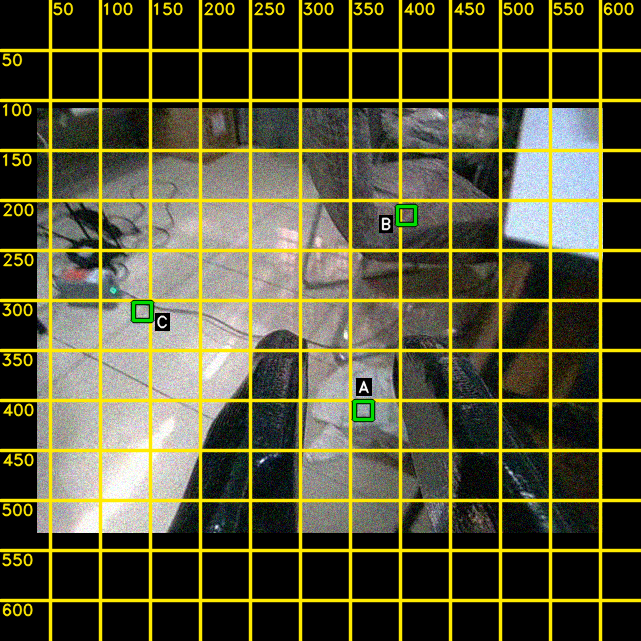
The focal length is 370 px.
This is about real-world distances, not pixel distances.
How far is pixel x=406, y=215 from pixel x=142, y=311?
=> Roughly 34.7in.
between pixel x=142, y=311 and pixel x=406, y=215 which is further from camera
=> Looks like pixel x=142, y=311.
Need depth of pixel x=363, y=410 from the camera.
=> That's 34.0in.
